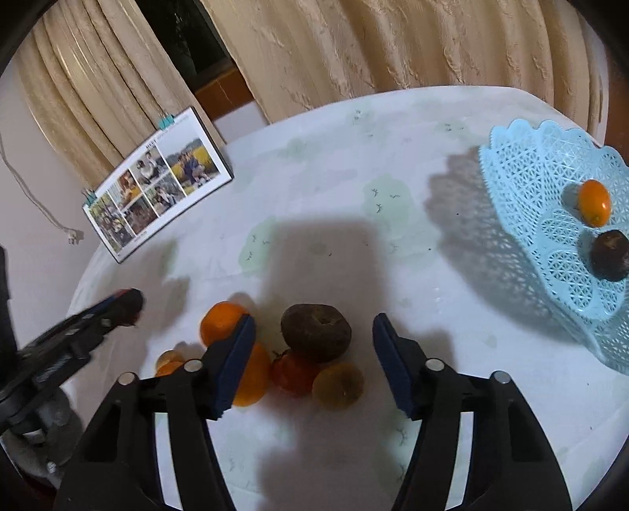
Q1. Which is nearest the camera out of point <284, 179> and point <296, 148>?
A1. point <284, 179>

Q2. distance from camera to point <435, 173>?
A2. around 0.199 m

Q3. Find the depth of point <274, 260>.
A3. around 0.206 m

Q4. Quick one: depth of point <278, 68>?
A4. around 0.473 m

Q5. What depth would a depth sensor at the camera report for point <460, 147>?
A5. around 0.209 m

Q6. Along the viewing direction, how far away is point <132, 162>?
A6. around 0.299 m

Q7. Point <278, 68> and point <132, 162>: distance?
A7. around 0.423 m

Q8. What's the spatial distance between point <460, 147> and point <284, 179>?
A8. around 0.213 m

